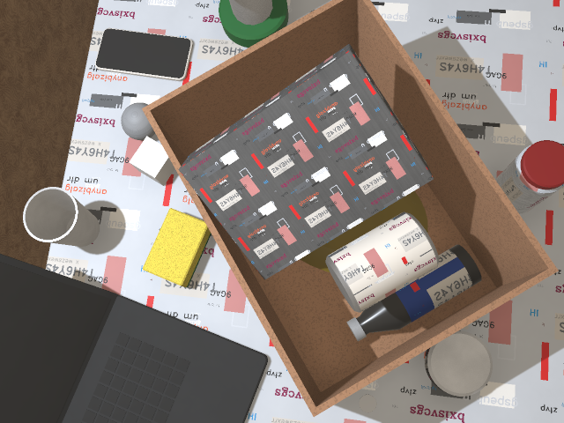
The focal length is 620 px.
farther one between the jar at pixel (533, 174) and the cup at pixel (57, 218) ... The cup
the can at pixel (382, 261) distance to camera ... 67.3 centimeters
the block at pixel (152, 161) depth ... 90.0 centimeters
proximity winner the spot at (413, 13) vs the spot at (510, 407) ... The spot at (510, 407)
estimated depth of the spot at (512, 275) ... 77.4 centimeters
the spot at (226, 89) z distance from camera ... 78.5 centimeters
